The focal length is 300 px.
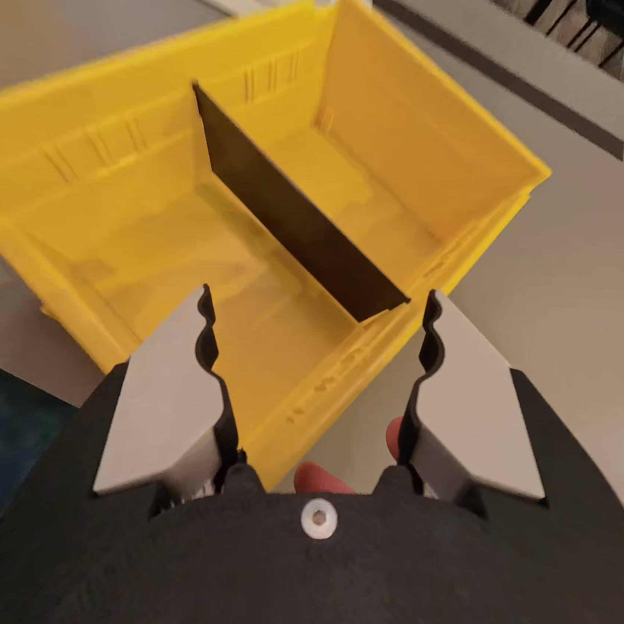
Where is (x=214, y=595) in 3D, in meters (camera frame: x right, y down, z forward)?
(-0.014, 0.039, 0.041)

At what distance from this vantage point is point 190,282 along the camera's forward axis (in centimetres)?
23.4

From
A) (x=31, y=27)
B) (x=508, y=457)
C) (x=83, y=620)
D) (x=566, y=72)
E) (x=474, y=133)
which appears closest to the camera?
(x=83, y=620)

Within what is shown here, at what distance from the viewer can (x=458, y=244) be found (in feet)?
0.774

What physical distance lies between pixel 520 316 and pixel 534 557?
29.8 cm

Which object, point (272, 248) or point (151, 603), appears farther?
point (272, 248)

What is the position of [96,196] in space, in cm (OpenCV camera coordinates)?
(-14.2, -7.7, 20.1)

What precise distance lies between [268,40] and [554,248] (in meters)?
0.347

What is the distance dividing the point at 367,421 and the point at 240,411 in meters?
0.096

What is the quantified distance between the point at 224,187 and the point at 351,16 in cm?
16.2

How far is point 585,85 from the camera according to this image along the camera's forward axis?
45.5cm

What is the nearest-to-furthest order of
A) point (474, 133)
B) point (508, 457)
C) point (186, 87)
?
1. point (508, 457)
2. point (186, 87)
3. point (474, 133)

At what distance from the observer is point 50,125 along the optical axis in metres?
0.158

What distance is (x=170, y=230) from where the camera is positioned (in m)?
0.243

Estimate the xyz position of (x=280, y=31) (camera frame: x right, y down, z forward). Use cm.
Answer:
(-2.2, -19.8, 21.3)

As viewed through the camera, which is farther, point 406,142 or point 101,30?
point 101,30

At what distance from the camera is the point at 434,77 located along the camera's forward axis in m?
0.218

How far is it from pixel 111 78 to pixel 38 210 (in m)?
0.087

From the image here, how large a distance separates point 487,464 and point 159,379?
0.082m

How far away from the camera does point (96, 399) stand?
7.6cm

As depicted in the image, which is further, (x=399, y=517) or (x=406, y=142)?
(x=406, y=142)

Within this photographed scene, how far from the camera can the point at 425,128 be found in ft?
0.797

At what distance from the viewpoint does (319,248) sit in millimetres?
212
